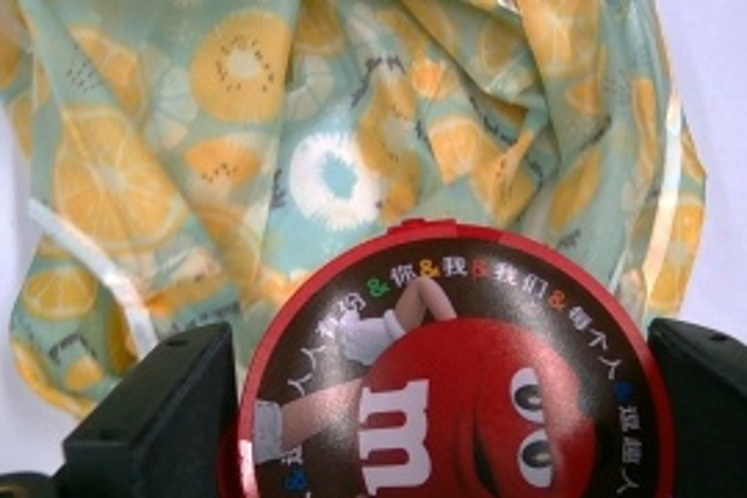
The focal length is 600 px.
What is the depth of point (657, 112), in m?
0.26
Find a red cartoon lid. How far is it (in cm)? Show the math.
Pixel: (452, 457)
Endpoints: (239, 432), (670, 432)
Span in the image = 670 - 239 = 431 px
True span ≈ 6.1 cm
Distance from the camera = focal length · true span / span in the image = 600 · 6.1 / 431 = 8.5 cm
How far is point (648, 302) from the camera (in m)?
0.26
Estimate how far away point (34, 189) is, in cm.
20.9
